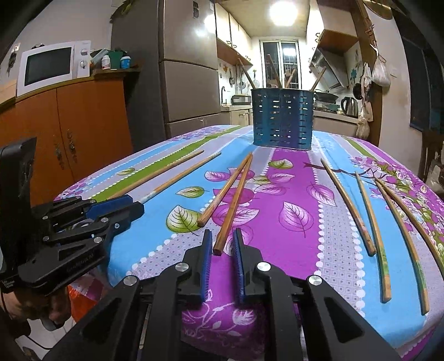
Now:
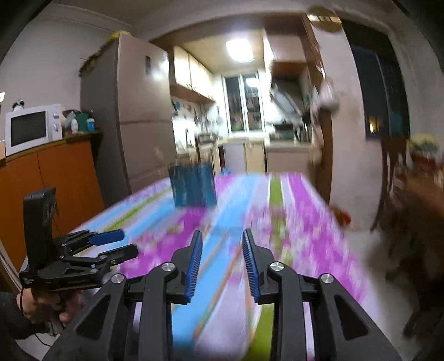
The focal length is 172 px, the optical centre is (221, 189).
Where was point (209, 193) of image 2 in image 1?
[308, 129]
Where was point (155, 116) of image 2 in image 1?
[203, 61]
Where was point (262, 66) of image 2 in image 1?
[303, 36]
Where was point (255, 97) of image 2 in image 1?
[293, 66]
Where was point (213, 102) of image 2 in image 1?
[250, 65]
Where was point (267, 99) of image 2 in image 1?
[306, 69]
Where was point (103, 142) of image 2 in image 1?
[140, 82]
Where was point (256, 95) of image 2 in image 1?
[294, 64]
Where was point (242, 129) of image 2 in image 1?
hidden
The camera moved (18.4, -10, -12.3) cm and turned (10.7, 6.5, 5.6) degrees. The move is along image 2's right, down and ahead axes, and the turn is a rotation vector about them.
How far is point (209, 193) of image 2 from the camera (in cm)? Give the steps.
Match in image 1: (308, 129)
Lens distortion: too large to triangulate
Depth by eye: about 50.6 cm
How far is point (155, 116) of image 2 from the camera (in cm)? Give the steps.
Match in image 1: (203, 61)
Lens distortion: too large to triangulate
Depth by eye: about 112.1 cm
